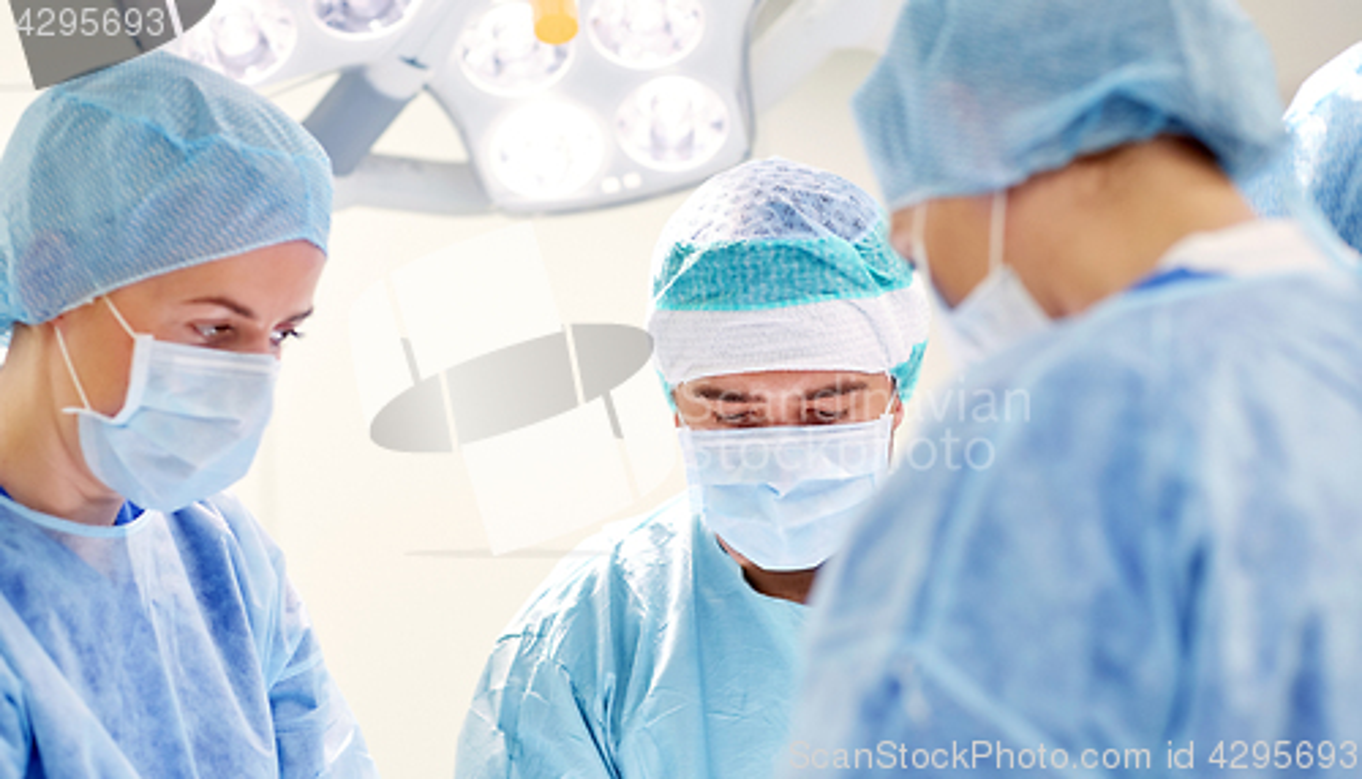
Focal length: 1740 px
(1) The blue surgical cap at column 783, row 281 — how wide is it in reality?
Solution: About 20.0 cm
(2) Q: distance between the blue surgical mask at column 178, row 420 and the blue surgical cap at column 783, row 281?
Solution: About 44.0 cm
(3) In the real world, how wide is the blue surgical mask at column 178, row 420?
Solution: About 14.0 cm
